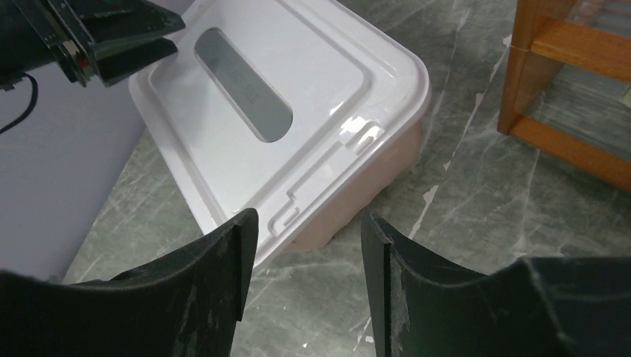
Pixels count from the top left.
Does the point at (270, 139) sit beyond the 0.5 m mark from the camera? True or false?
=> false
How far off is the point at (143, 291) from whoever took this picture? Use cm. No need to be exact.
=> roughly 6 cm
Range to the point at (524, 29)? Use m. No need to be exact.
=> roughly 0.18 m
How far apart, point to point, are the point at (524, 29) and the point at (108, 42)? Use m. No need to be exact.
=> roughly 0.29 m
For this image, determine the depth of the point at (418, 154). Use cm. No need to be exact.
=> roughly 36 cm
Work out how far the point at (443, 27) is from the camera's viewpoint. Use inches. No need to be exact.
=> roughly 15 in
